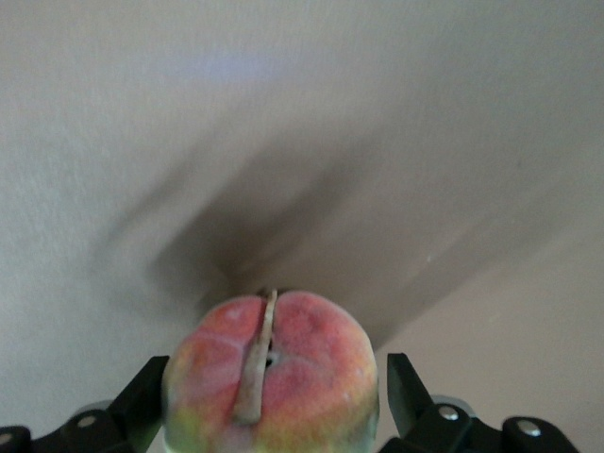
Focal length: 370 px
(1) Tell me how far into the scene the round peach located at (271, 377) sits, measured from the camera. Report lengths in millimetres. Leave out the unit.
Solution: 118
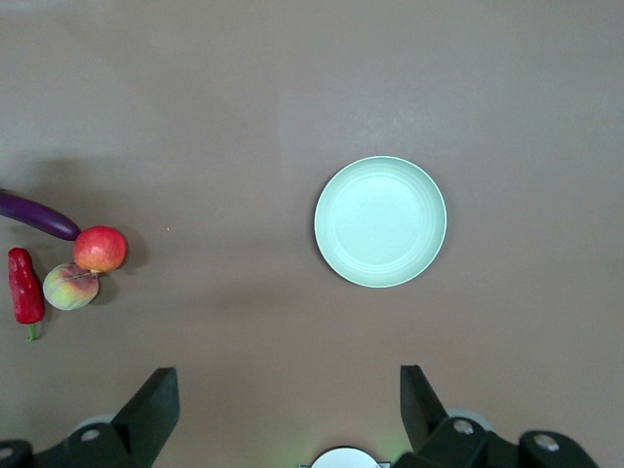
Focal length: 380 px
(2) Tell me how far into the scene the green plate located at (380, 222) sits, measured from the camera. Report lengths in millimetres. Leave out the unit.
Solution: 663
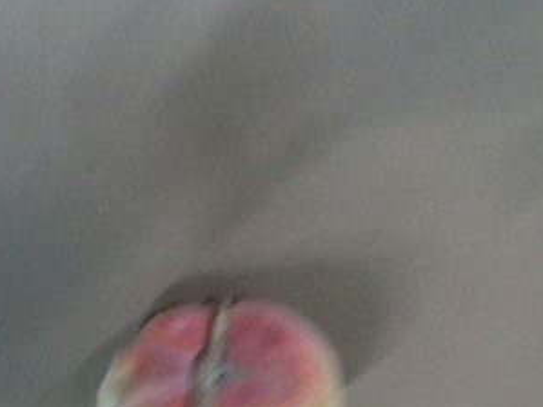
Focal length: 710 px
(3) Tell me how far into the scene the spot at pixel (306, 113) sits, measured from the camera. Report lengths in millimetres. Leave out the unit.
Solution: 230
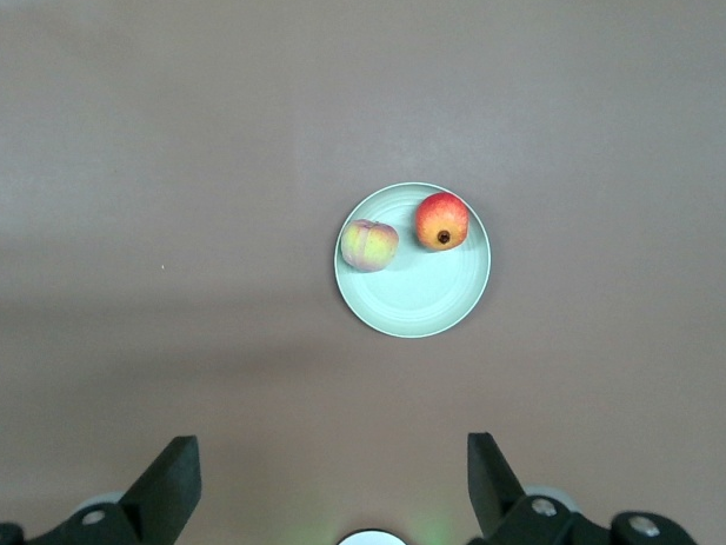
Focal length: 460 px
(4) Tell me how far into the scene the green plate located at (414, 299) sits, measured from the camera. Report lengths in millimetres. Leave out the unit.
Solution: 687
